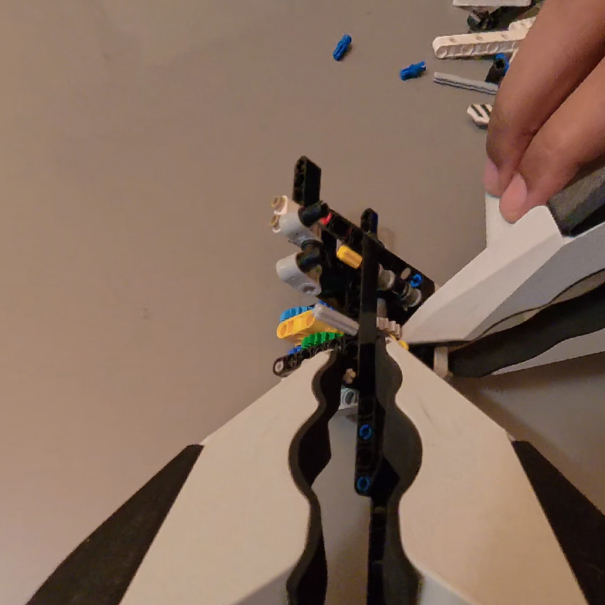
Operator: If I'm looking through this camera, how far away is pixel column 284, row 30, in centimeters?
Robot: It's 30.8 cm away.
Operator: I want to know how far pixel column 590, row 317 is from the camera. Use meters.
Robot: 0.158 m from the camera.
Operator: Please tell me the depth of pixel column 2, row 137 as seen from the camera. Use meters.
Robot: I'd say 0.252 m.
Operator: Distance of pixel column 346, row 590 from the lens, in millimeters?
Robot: It's about 162 mm away.
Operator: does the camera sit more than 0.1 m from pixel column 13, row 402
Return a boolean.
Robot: true
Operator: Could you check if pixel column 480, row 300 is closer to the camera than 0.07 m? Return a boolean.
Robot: false
